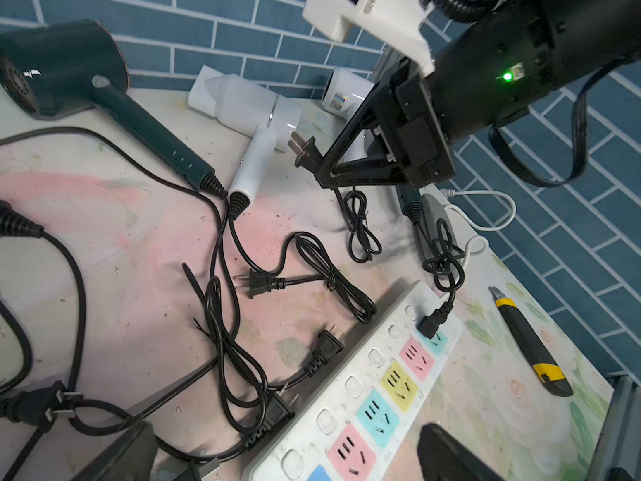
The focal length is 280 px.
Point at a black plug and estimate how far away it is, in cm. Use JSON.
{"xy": [33, 407], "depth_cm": 17.8}
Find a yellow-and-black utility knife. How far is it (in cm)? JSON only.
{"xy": [534, 350], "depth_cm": 39.7}
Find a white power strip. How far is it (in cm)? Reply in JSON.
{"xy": [333, 452], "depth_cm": 21.7}
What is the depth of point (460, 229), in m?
0.522
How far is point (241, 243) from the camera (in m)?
0.322
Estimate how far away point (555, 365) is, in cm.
39.4
